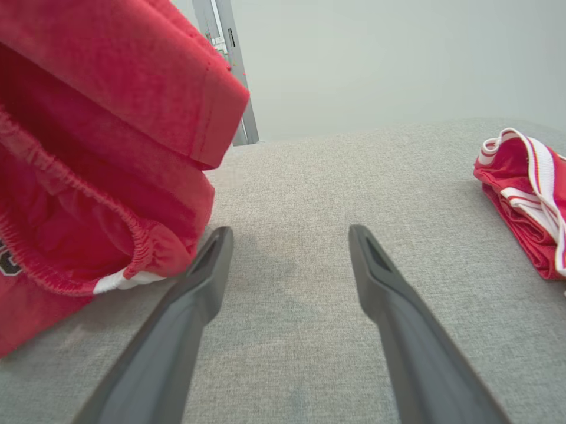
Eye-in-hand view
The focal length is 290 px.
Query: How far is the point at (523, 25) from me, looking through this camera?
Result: Estimated at 585 millimetres.
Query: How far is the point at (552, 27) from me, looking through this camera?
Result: Estimated at 583 millimetres.
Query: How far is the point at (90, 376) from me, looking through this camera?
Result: Estimated at 177 millimetres.
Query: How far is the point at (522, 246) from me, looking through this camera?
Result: Estimated at 203 millimetres.
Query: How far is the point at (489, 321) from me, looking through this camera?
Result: Estimated at 169 millimetres.
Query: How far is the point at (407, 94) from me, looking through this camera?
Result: Estimated at 680 millimetres.
